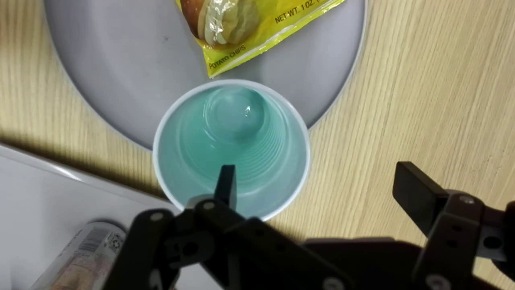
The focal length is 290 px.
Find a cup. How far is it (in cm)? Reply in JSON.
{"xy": [241, 156], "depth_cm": 25.9}
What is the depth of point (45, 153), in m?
0.288
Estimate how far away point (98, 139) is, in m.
0.287
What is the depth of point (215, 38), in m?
0.231
